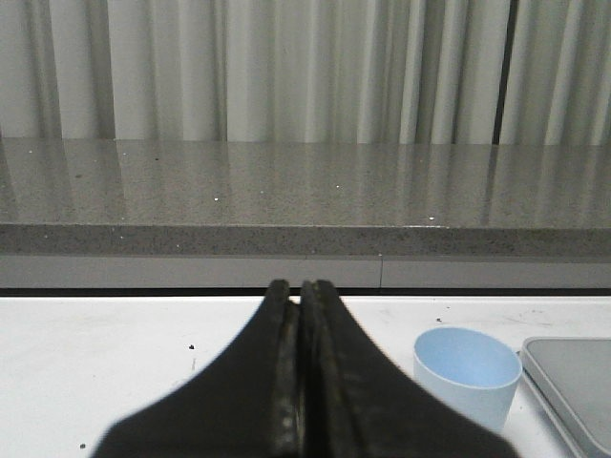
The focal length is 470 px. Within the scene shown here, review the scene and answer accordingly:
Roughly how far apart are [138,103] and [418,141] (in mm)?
678

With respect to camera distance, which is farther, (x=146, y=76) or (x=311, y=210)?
(x=146, y=76)

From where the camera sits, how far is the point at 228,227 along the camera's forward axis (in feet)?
1.861

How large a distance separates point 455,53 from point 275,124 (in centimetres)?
44.7

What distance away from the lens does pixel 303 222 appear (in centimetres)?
58.1

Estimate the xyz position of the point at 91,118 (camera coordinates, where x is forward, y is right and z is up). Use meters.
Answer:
(1.113, -0.507, 0.210)

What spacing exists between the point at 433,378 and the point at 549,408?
131 mm

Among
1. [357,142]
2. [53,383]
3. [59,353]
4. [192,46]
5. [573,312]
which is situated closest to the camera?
[53,383]

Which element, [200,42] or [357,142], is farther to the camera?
[357,142]

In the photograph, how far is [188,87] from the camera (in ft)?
3.583

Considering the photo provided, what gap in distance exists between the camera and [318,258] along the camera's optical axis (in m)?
0.587

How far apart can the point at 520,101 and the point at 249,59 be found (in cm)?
66.4

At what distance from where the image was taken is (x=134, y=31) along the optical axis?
105.1 cm

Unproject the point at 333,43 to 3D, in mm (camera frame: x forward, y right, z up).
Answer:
(1072, 63, 375)

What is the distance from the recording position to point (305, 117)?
1.134 metres

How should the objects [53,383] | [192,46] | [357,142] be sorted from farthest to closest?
[357,142] → [192,46] → [53,383]

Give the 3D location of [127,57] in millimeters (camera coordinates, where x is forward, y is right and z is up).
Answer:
(1061, -402, 338)

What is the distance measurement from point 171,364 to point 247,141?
0.757 meters

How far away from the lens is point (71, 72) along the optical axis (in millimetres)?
1067

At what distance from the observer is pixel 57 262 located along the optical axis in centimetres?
57.9

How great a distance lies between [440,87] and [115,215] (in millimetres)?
794

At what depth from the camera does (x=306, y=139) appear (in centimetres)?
114.9
